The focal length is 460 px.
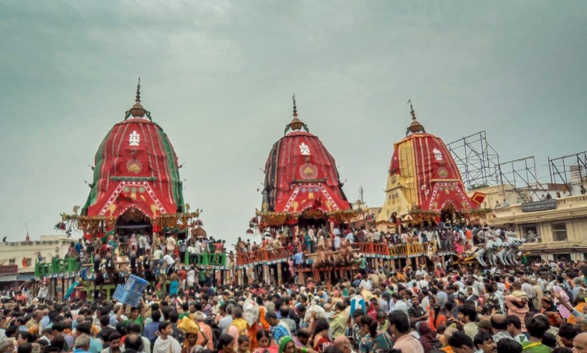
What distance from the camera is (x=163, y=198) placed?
2733 centimetres

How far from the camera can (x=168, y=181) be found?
28406mm

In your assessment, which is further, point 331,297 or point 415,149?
point 415,149

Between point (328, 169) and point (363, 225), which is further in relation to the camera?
point (328, 169)

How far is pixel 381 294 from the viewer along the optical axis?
10.1 meters

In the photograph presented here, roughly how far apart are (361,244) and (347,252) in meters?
3.14

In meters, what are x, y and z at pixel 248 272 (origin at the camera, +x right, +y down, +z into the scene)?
(-2.56, 5.45, 25.94)

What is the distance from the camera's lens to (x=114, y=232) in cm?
2567

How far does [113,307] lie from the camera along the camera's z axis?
9789mm

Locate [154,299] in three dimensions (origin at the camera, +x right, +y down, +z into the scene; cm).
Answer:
(-358, 317, 1177)

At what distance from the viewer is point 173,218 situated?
2592cm

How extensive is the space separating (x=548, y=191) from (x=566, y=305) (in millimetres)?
39765

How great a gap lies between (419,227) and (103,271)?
76.7ft

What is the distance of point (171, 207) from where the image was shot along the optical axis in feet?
89.2

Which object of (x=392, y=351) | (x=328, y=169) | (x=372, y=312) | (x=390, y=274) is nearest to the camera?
(x=392, y=351)

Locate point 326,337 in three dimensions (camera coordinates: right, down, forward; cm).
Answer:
(43, 211, 598)

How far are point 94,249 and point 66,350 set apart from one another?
56.4 ft

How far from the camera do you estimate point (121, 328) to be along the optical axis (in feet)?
21.7

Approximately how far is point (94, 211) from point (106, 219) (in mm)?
1021

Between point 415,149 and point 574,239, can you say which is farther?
point 415,149

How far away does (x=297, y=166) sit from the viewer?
31891mm

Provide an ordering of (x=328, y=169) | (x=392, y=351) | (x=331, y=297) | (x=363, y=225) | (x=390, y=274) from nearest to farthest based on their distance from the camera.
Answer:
(x=392, y=351)
(x=331, y=297)
(x=390, y=274)
(x=363, y=225)
(x=328, y=169)

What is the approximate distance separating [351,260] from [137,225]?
1372cm
